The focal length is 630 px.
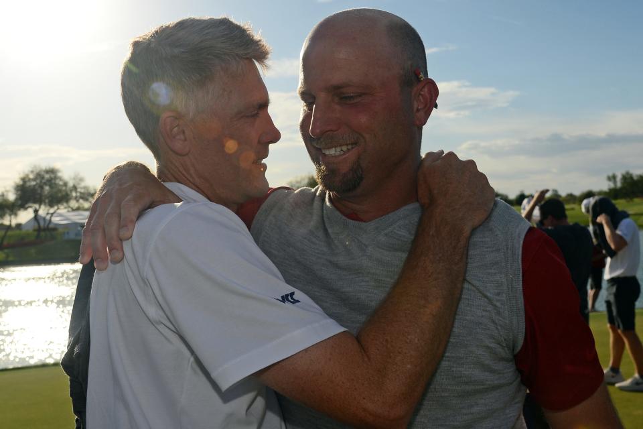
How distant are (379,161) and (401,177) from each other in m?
0.13

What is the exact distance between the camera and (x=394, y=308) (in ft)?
5.94

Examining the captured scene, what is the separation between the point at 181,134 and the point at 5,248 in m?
73.8

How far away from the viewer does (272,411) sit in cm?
211

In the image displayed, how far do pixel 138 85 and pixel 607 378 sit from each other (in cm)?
695

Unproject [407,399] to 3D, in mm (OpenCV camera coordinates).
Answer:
(230, 493, 1678)

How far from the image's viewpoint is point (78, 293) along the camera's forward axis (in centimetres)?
213

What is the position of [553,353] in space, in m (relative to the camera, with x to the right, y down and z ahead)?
(0.80, 0.48, 2.15)

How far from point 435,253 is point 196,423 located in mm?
878

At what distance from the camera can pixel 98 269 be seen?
1825mm

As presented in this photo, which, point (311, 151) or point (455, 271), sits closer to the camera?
point (455, 271)

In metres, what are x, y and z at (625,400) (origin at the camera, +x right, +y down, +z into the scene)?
(3.15, 1.93, 6.51)

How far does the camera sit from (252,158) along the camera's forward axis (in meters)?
2.26

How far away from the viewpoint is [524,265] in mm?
2160

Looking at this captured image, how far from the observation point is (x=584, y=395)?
2.20 metres

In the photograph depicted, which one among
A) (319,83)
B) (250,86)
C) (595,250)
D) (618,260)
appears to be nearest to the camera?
(250,86)

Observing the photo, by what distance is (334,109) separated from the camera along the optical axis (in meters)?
2.58

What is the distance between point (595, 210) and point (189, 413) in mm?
7892

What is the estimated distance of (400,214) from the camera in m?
2.46

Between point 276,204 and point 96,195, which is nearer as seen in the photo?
point 96,195

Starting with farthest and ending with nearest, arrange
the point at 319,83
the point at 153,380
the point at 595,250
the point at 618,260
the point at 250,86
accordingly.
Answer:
the point at 595,250
the point at 618,260
the point at 319,83
the point at 250,86
the point at 153,380

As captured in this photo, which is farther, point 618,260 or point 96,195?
point 618,260

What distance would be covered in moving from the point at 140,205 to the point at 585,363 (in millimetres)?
1596
